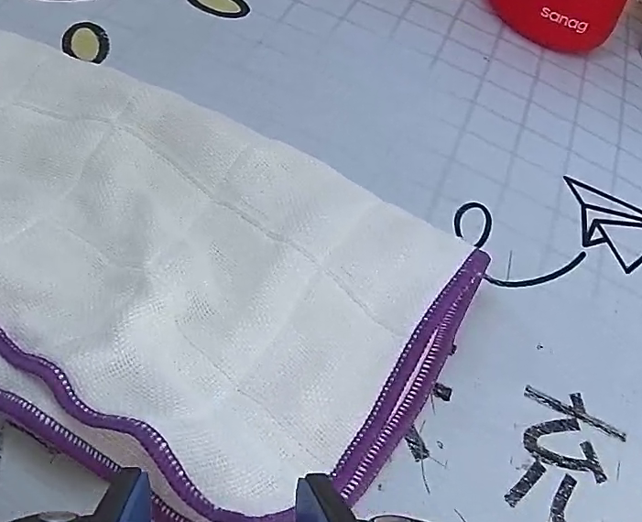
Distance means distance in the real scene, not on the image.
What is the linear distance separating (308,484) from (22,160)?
177 mm

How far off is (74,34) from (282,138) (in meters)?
0.11

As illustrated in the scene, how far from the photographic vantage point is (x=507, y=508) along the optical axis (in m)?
0.20

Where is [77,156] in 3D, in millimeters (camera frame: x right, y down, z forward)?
(-89, -40, 239)

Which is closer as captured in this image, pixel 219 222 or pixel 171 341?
pixel 171 341

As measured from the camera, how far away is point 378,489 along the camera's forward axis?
20.0 centimetres

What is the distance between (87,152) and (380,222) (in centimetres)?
11.0

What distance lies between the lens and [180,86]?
0.28 m

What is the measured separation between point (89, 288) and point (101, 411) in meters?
0.05

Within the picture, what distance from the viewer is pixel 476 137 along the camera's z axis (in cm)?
29.5

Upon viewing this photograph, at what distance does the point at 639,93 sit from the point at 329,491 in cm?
32.1

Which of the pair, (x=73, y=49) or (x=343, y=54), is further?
(x=343, y=54)

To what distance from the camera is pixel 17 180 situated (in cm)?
22.9

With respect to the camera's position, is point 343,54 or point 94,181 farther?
point 343,54

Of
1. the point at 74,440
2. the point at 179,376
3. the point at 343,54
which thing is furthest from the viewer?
the point at 343,54

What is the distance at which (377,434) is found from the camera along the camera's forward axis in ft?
0.66

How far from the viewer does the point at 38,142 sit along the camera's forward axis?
0.24 m

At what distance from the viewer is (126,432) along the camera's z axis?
18.1 cm

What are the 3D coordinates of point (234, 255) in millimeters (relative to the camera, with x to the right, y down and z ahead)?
(-29, -2, 230)

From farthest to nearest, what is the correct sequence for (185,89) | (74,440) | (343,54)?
(343,54) → (185,89) → (74,440)

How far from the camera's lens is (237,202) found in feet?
0.79

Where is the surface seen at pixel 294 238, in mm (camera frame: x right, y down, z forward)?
(-9, -8, 235)
